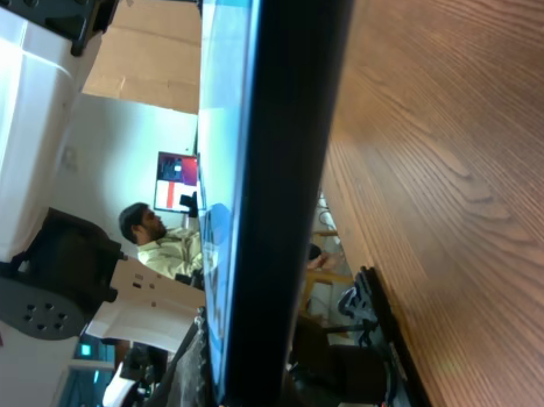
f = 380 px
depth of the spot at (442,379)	389mm.
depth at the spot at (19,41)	189mm.
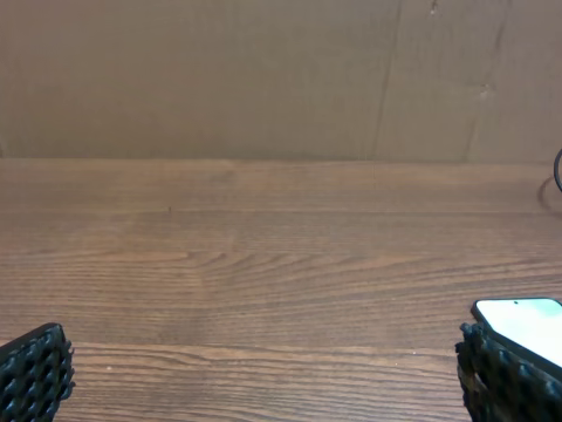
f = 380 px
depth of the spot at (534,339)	307mm.
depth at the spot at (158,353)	290mm.
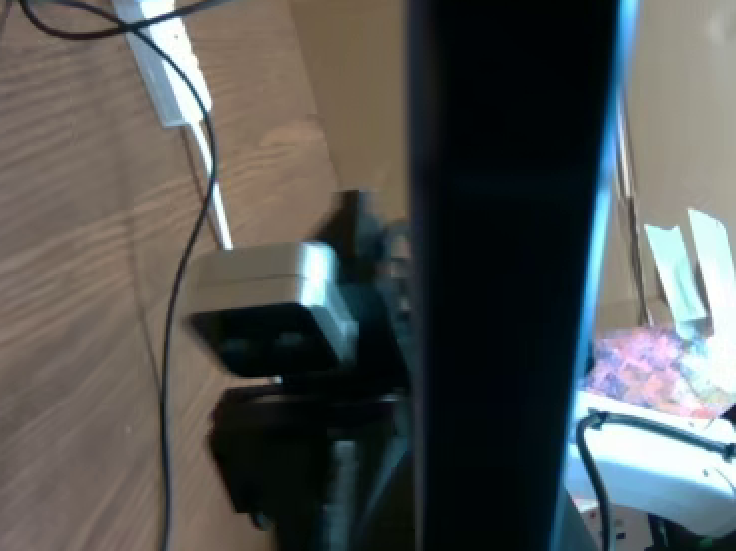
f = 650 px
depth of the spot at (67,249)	456mm.
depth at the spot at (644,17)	857mm.
